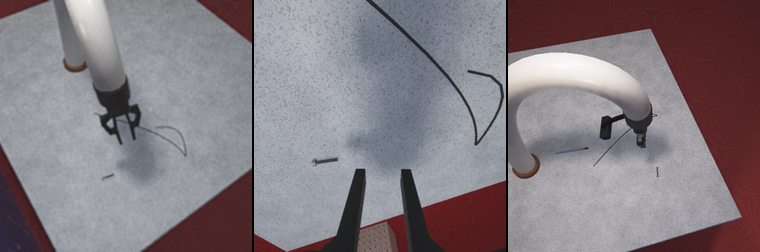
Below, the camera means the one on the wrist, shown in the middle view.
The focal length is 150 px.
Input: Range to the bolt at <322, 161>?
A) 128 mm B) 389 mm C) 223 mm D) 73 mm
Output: C)
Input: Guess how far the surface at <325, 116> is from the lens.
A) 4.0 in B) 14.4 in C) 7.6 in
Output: C)
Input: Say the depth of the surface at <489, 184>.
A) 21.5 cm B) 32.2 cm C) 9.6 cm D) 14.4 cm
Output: B)
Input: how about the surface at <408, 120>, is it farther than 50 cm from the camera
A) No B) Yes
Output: A)
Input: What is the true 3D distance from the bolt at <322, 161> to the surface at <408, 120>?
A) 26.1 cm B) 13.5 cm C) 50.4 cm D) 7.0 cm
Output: B)
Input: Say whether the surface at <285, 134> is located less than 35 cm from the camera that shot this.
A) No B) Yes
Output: B)
